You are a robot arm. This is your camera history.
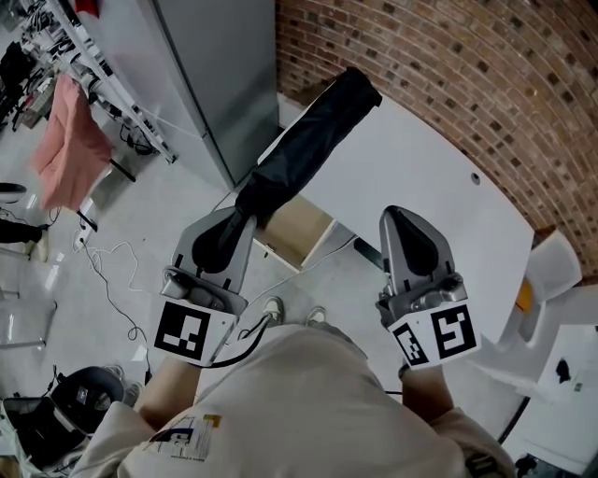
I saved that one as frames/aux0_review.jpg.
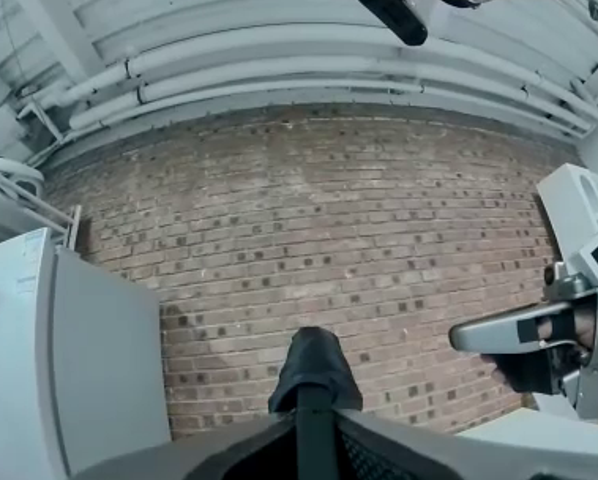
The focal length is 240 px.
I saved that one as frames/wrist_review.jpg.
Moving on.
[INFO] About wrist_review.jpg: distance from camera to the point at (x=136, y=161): 48 inches.
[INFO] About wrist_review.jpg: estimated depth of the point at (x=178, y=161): 48 inches.
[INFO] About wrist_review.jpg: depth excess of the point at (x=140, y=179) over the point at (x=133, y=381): 24 inches.
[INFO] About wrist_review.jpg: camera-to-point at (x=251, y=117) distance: 53 inches.
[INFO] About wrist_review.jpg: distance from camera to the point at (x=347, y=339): 34 inches.
